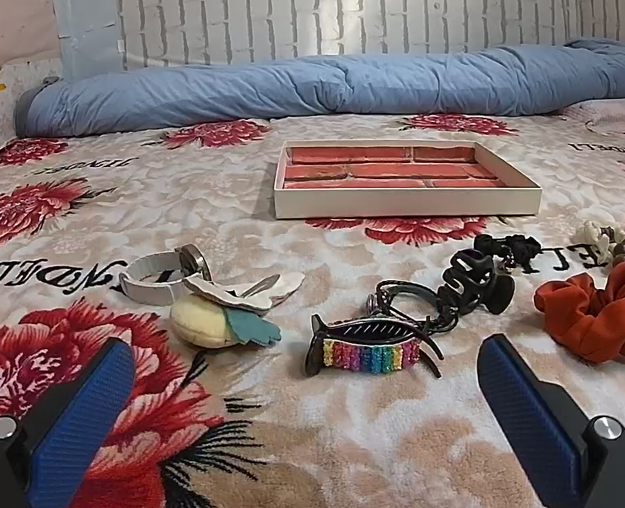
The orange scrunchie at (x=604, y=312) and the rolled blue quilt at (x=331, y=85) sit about 0.944 meters from each other.
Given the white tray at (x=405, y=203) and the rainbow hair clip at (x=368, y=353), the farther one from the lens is the white tray.
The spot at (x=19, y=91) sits 1.005 meters from the camera.
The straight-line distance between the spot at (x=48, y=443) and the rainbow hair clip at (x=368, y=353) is 0.196 meters.
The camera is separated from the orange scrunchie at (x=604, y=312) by 0.212 meters.
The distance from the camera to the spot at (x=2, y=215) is 0.510 meters.
